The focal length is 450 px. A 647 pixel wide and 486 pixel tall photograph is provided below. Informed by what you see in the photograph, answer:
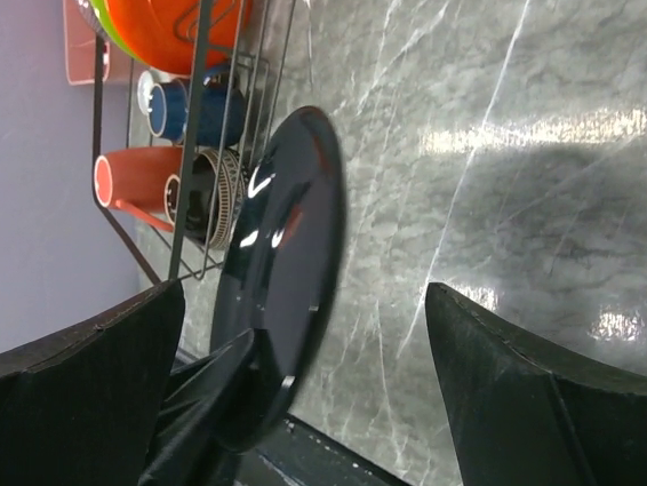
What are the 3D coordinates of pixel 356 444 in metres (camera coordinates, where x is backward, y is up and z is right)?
(-0.413, -0.184, 0.030)

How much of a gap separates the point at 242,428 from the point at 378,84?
26.9 centimetres

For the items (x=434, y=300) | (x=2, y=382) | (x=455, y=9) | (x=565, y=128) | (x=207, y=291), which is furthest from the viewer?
(x=207, y=291)

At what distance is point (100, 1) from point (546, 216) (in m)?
0.420

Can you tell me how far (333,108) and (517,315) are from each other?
0.740ft

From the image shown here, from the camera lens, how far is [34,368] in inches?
2.98

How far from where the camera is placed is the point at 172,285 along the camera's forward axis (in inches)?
5.42

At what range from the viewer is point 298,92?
423 mm

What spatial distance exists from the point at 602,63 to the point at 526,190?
0.253 ft

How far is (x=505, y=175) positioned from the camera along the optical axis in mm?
280

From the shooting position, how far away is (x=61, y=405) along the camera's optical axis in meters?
0.079

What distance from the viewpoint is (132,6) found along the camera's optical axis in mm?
379

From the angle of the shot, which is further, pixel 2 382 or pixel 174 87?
pixel 174 87

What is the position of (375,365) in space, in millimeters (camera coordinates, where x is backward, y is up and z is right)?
(-383, -104, 44)

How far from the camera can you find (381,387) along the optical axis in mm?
381

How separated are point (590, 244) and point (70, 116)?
81.4cm

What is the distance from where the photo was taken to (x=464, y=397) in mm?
108

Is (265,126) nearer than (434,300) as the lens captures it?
No

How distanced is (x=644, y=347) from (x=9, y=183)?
0.847m

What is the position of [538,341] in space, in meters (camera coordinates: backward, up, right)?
(-0.094, -0.020, 0.045)

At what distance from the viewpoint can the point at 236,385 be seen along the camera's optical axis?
204 millimetres

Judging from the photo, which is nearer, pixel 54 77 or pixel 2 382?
pixel 2 382

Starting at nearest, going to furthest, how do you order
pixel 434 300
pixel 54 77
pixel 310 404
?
pixel 434 300 < pixel 310 404 < pixel 54 77
